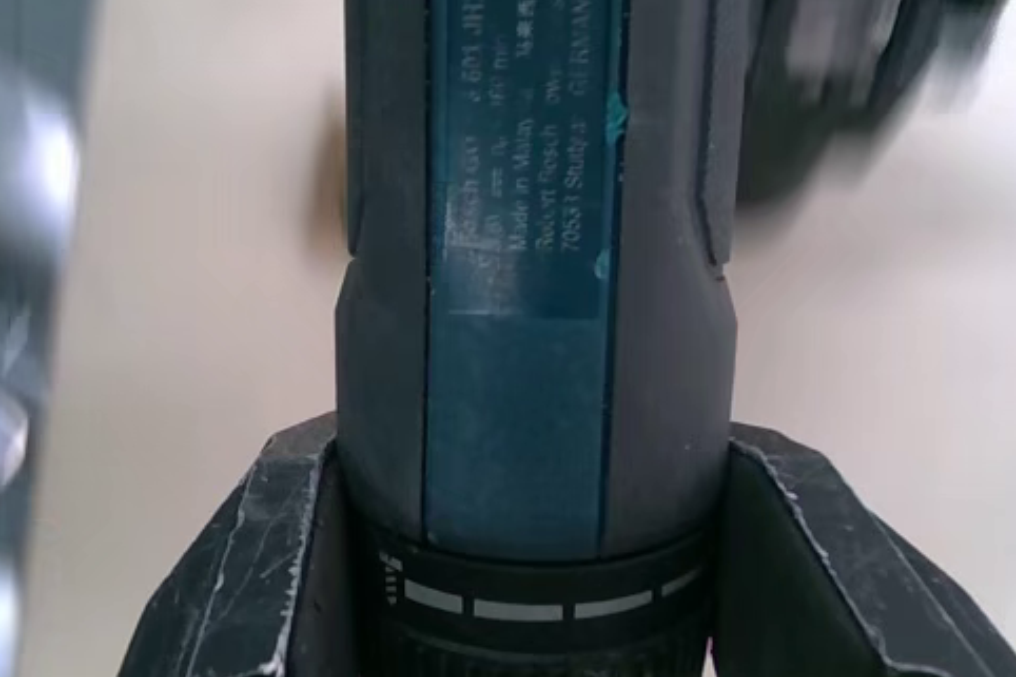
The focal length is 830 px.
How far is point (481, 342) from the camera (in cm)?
6.8
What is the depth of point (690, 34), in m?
0.066
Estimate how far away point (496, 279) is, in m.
0.067
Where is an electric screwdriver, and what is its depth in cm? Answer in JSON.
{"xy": [546, 13], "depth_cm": 6.4}
